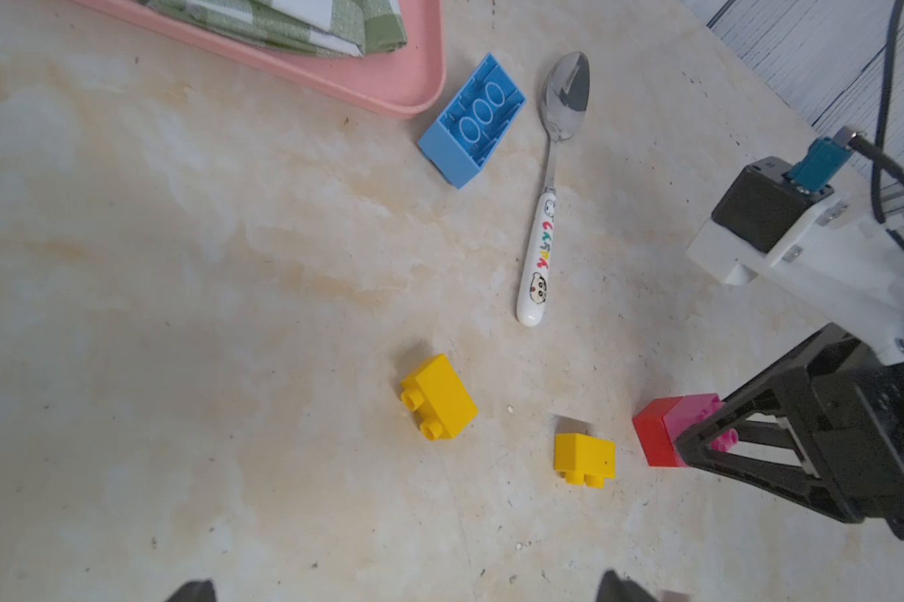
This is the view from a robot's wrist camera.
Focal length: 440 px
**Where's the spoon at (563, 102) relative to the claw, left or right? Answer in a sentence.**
Measured against the claw, the spoon lies right.

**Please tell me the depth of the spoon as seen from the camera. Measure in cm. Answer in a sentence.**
The distance between the lens and the spoon is 28 centimetres.

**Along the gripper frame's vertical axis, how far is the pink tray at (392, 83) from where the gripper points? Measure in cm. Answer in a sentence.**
The TCP, moving up or down in the gripper's own frame to center on the pink tray at (392, 83), needs to go 10 centimetres up.

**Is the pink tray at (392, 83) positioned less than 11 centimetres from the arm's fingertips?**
Nope

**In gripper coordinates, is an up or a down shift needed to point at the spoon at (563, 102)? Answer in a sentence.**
In the gripper's own frame, the vertical direction toward the spoon at (563, 102) is up.

